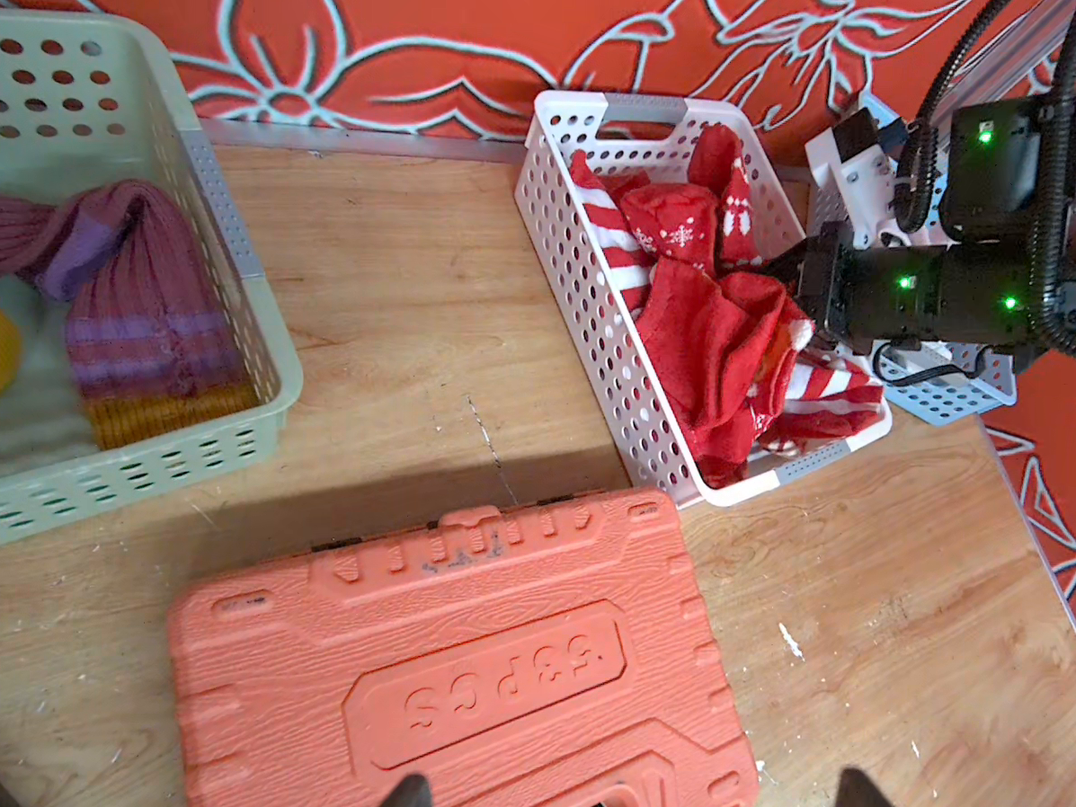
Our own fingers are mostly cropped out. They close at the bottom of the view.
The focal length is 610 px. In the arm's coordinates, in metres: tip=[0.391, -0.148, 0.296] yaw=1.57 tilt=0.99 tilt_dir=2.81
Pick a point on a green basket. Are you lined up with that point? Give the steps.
Green basket: at (37, 497)
Spot straight below the gripper: (393, 777)
Error right in the picture ≈ -0.162 m
Error up in the picture ≈ 0.098 m
Picture right, in the arm's axes = (cos(yaw), sin(yaw)) = (cos(1.57), sin(1.57)) = (0.001, 1.000)
Picture up, in the arm's axes = (-sin(yaw), cos(yaw)) = (-1.000, 0.001)
Move = error right · picture right + error up · picture up = -0.162 · (0.001, 1.000) + 0.098 · (-1.000, 0.001) = (-0.098, -0.162) m
Target = tip + move = (0.391, -0.148) + (-0.098, -0.162) = (0.293, -0.310) m
Distance to move = √((-0.098)² + (-0.162)²) = 0.189 m
Lined up (within 0.02 m)? 0.189 ≥ 0.02, so no
